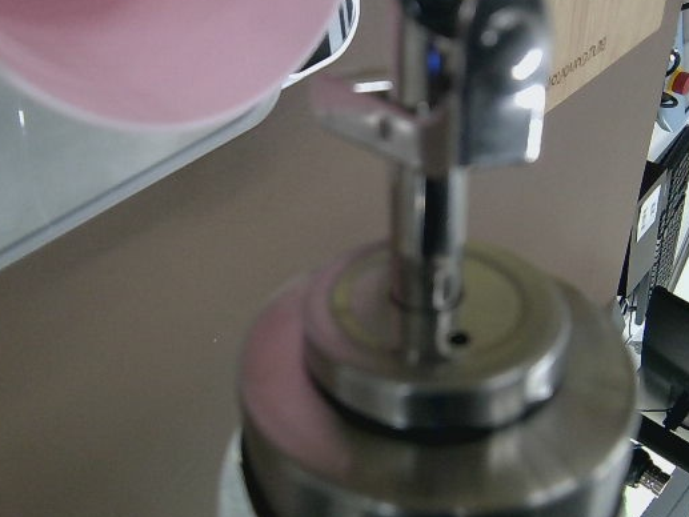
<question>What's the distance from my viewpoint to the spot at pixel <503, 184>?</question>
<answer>452 mm</answer>
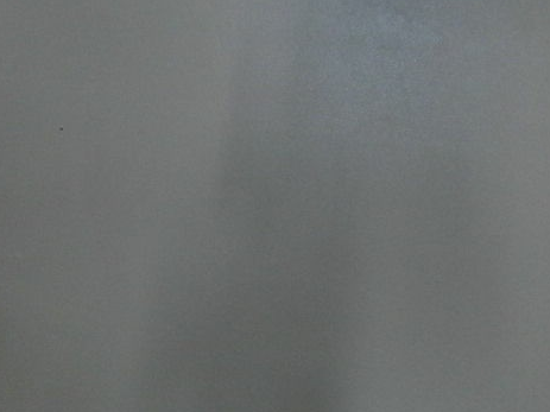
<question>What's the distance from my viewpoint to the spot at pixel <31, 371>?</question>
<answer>381 mm</answer>
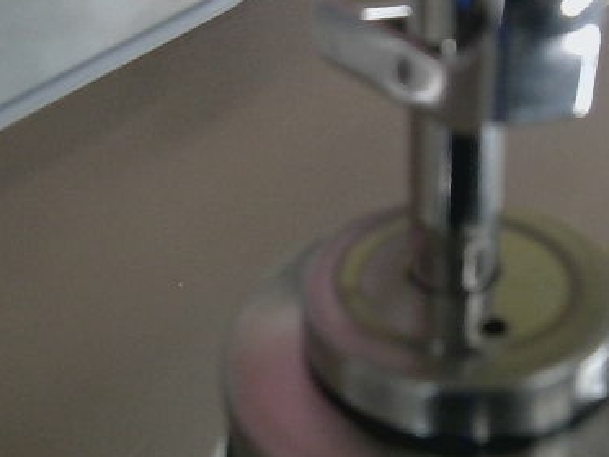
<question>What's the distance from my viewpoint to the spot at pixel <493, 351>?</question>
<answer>122 mm</answer>
